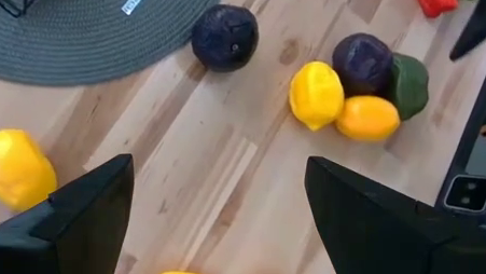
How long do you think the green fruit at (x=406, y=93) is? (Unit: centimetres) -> About 6.8 cm.
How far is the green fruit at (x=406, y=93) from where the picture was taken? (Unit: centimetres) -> About 36.6 cm.
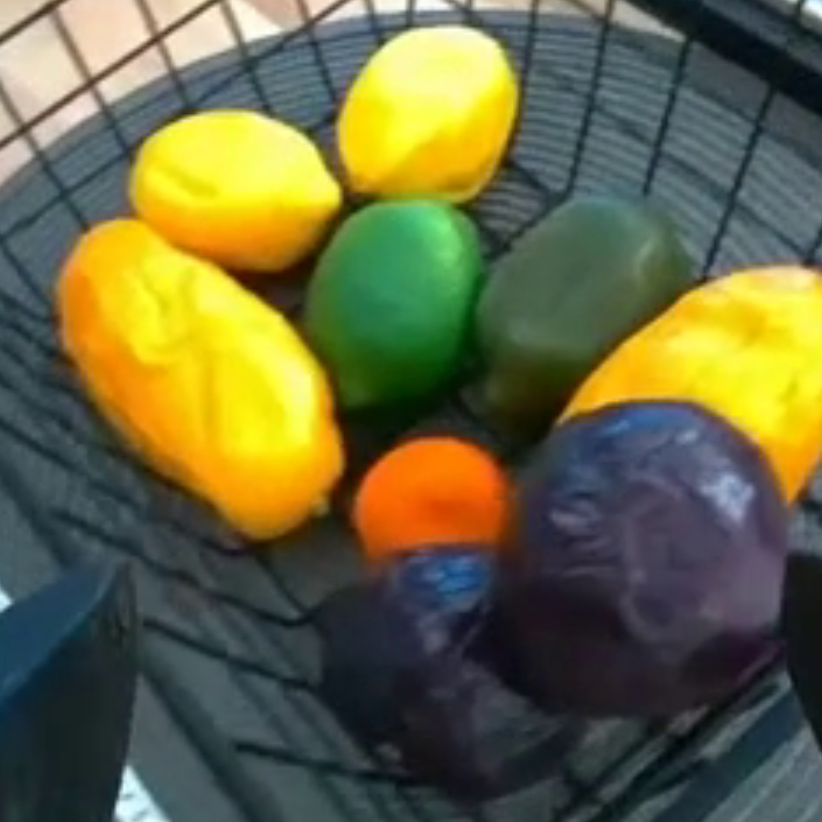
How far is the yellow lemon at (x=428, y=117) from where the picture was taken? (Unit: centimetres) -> About 35.2 cm.
